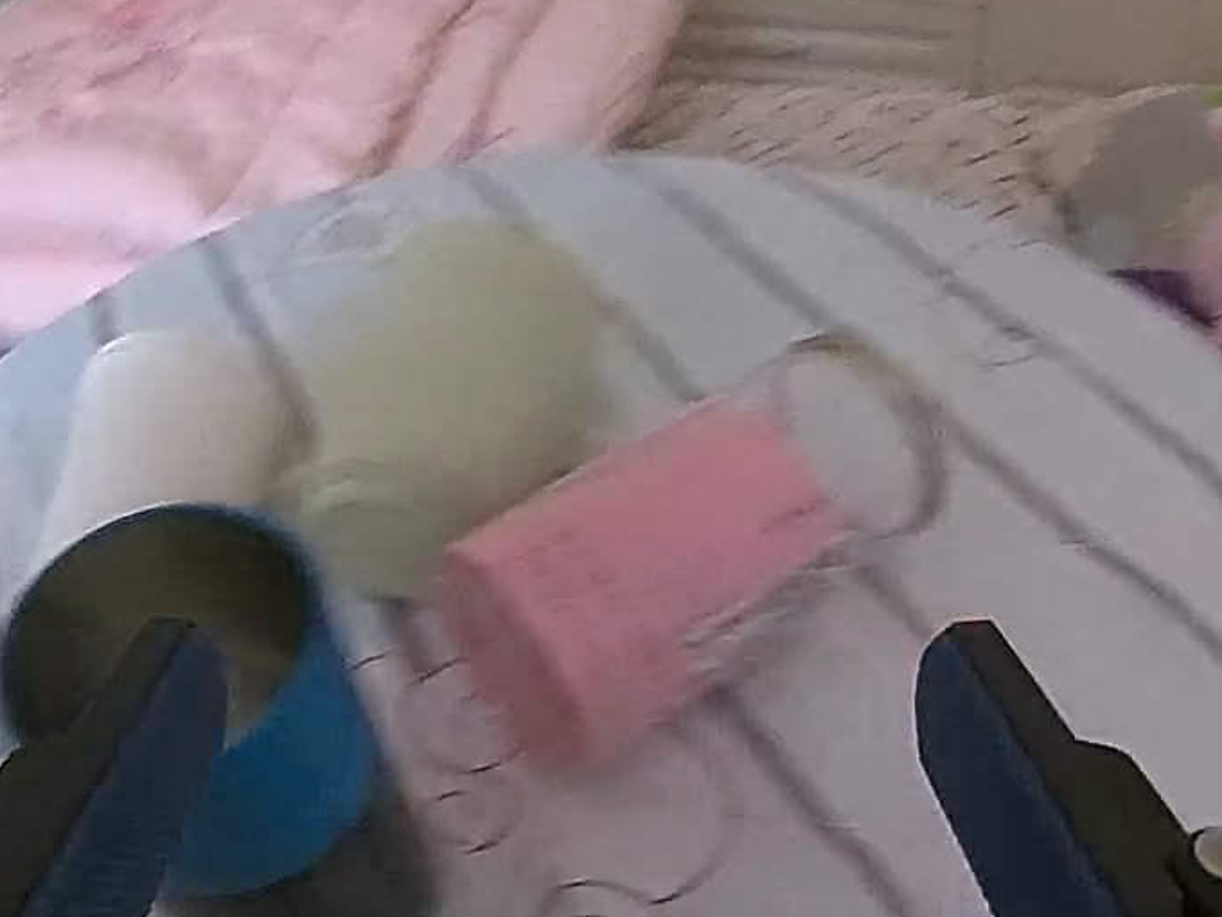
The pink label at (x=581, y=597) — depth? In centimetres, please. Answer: Approx. 24.7 centimetres
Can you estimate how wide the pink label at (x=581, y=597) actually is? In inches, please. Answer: Approx. 2.4 inches
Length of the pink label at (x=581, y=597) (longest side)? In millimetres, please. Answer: Approx. 100 millimetres
